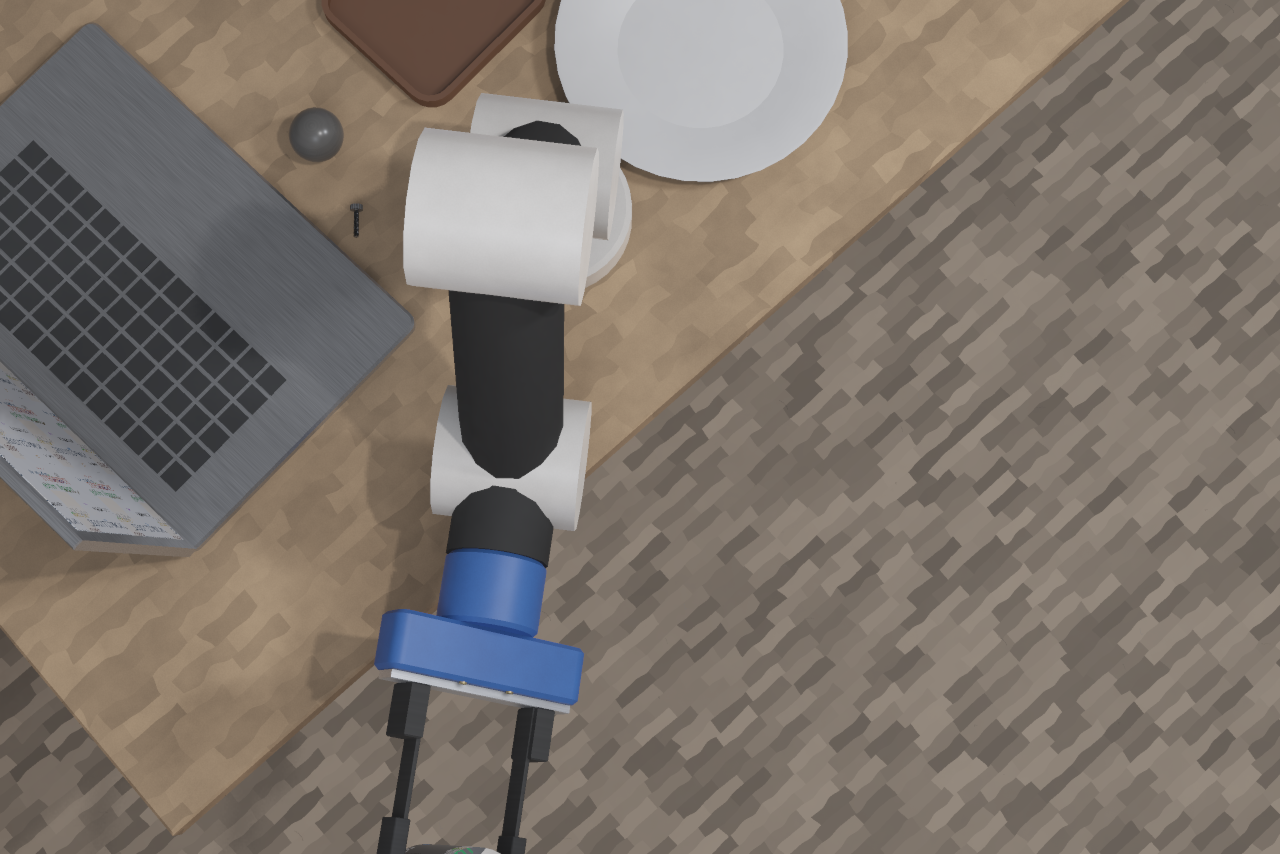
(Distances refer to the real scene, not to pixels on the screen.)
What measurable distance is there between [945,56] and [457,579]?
547 mm

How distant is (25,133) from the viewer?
4.435 ft

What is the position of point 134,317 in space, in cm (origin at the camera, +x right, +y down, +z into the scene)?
(-36.5, -7.9, 132.7)

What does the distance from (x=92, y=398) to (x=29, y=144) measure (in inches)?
7.80

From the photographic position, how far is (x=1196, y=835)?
6.945 ft

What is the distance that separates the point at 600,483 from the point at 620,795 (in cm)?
36.5

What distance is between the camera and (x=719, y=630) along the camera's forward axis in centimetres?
215.9

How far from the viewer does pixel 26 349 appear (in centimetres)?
132.2

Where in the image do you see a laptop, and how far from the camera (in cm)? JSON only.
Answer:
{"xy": [159, 311], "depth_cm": 132.6}

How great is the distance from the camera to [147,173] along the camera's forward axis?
4.417 feet

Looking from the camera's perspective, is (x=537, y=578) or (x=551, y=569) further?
(x=551, y=569)

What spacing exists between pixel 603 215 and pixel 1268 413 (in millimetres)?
1277

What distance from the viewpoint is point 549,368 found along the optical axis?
3.612 feet

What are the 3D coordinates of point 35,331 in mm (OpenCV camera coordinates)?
(-435, -69, 1324)

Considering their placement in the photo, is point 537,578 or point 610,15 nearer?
point 537,578

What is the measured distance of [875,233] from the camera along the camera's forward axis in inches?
88.46

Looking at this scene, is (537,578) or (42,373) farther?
(42,373)

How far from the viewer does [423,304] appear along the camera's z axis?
1.34 m
